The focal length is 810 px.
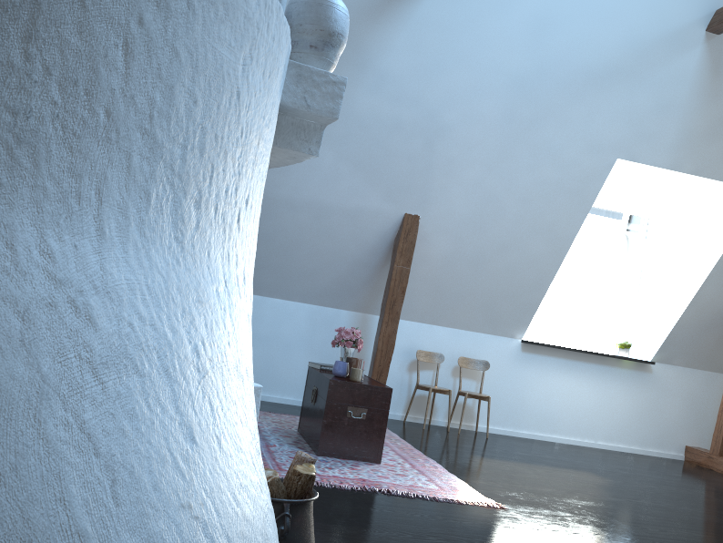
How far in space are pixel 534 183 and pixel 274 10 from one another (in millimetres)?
5399

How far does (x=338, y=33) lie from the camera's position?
2.35 m

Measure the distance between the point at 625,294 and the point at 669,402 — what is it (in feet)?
54.6

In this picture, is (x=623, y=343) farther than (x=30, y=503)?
Yes

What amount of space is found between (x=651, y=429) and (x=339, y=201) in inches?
163

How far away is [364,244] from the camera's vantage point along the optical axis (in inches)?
285

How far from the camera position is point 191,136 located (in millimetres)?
1490

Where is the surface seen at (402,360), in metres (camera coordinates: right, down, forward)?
(0.40, 0.86, 7.82)

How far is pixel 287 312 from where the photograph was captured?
24.9 feet

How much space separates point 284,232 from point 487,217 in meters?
1.80

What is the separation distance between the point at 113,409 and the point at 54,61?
0.52 metres

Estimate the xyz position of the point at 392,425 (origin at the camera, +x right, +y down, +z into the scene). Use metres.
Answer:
(0.28, 1.38, 7.28)

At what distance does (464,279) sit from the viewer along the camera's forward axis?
7547mm

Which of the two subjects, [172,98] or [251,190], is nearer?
[172,98]

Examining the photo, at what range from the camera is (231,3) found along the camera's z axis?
61.2 inches

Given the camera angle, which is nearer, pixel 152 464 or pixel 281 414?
pixel 152 464

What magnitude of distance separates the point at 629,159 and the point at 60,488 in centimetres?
650

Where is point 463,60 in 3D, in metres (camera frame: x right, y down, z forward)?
(0.79, -1.62, 6.17)

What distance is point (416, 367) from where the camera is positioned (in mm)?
7849

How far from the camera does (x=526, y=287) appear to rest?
25.1ft

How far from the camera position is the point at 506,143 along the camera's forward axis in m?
6.65

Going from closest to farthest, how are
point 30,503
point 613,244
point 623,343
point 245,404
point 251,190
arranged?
1. point 30,503
2. point 245,404
3. point 251,190
4. point 623,343
5. point 613,244

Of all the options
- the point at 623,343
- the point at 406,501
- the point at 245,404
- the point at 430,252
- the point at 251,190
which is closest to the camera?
the point at 245,404
